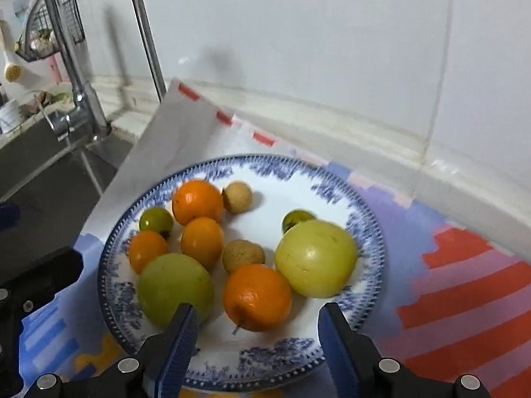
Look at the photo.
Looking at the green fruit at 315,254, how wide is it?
about 4.6 centimeters

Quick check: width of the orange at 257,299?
about 3.8 centimeters

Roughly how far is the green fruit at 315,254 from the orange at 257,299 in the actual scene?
about 4.0 centimeters

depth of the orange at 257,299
about 15.2 centimeters

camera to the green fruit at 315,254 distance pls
about 16.0 centimeters

